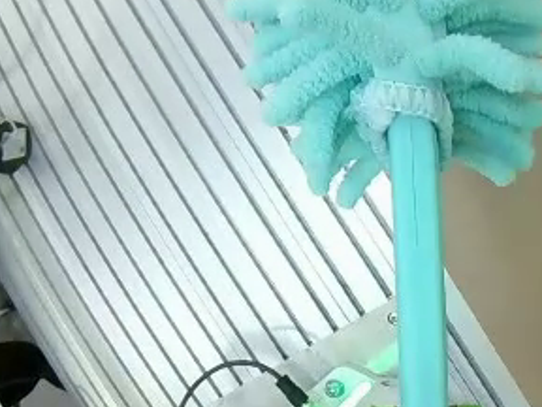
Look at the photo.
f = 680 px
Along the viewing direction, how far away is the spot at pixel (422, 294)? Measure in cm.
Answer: 11.9 cm.
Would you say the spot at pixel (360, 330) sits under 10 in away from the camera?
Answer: No
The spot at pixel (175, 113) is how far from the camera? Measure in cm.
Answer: Roughly 59.8 cm.
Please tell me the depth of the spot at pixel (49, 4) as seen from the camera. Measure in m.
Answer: Looks like 0.648 m.
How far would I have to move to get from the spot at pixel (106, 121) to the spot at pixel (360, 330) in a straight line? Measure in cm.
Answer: That's roughly 30.8 cm.
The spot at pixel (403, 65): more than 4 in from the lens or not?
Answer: Yes
